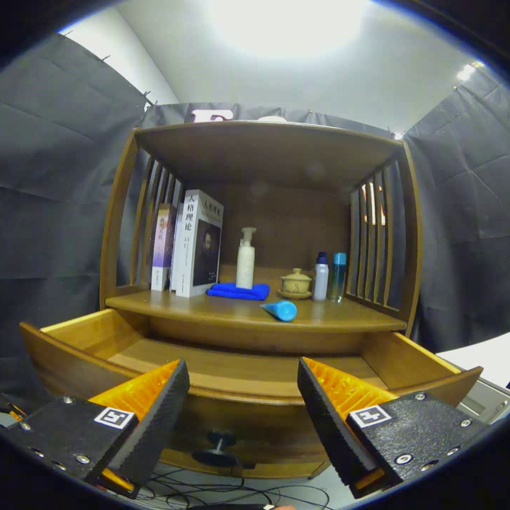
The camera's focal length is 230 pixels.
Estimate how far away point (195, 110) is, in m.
1.245
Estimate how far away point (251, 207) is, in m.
0.713
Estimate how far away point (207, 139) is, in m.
0.425
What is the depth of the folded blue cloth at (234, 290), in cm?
55.6
